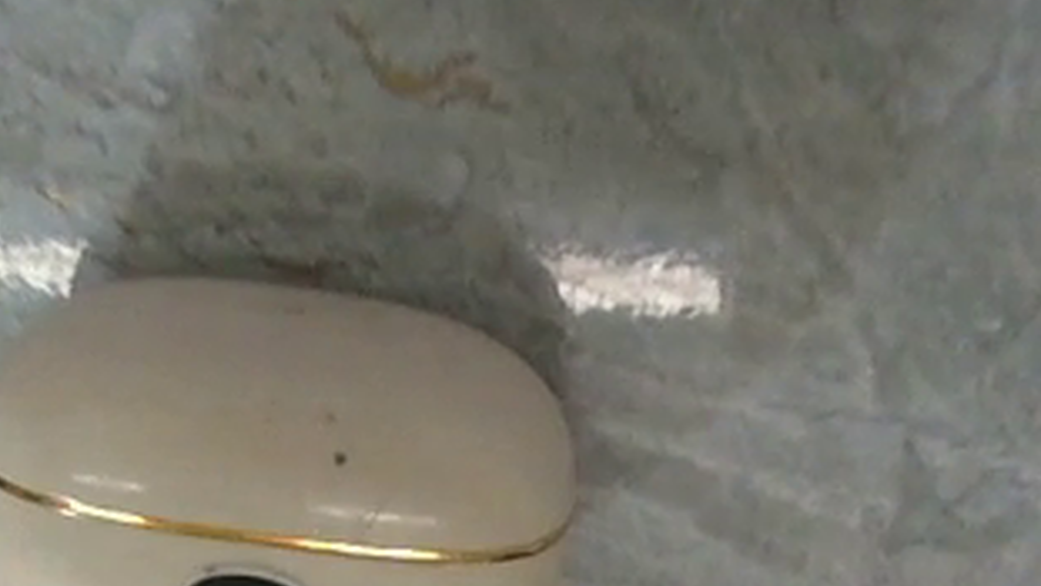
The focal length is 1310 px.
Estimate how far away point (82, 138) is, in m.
0.118
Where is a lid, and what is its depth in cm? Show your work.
Location: (239, 410)
Endpoints: (267, 539), (296, 290)
Size in pixels = √((296 - 267)² + (539 - 290)²) = 251 px
True size ≈ 2.2 cm
Distance = focal length × true size / size in pixels = 1310 × 2.2 / 251 = 11.5 cm
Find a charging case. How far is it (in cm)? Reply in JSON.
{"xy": [276, 507], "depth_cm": 11.0}
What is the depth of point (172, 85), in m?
0.115
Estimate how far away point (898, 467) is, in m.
0.130
